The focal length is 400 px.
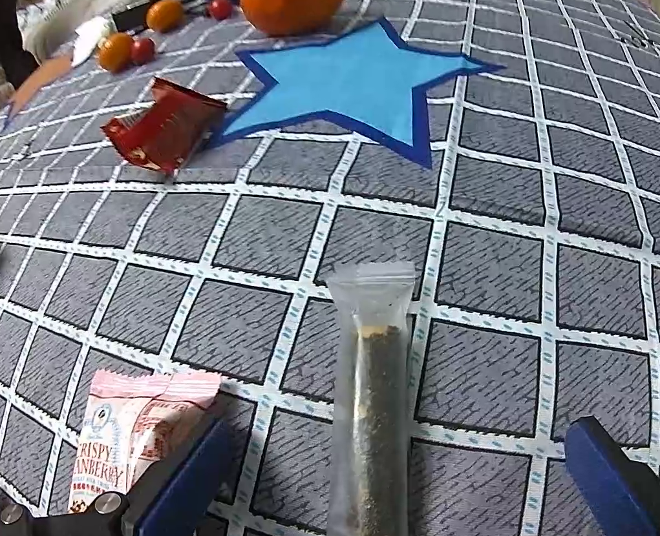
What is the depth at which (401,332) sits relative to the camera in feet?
0.395

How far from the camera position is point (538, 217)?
13.8 cm

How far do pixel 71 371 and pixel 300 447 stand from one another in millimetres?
103

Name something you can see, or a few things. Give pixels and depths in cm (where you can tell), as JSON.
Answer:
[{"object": "dark red packet", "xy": [164, 130], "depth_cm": 17.7}, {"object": "clear-wrapped dark snack bar", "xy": [374, 431]}]

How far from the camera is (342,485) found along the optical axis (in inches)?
3.95

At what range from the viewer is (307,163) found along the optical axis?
170 millimetres

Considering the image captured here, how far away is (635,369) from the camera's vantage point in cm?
10.1

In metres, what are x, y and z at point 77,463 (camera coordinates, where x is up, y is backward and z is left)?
(-0.059, -0.099, 0.085)

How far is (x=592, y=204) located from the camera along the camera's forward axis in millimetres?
138

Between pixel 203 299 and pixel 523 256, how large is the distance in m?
0.117

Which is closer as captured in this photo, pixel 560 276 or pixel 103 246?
pixel 560 276

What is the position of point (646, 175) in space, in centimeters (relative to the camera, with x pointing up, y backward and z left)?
(4.9, -14.4, -14.9)

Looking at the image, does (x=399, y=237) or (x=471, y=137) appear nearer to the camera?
(x=399, y=237)

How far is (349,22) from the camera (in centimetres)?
25.9

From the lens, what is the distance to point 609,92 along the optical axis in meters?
0.184

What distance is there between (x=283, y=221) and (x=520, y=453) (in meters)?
0.117

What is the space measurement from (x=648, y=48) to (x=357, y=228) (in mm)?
321

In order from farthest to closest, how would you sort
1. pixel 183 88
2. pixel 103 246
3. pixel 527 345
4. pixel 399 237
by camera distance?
pixel 183 88, pixel 103 246, pixel 399 237, pixel 527 345
